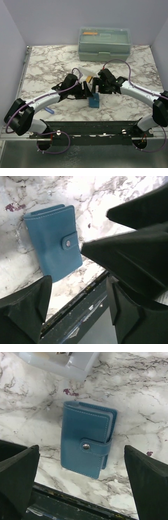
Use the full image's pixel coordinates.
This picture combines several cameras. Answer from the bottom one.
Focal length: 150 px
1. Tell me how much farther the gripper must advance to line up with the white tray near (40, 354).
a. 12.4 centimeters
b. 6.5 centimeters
b.
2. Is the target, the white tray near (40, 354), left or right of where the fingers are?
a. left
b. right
a.
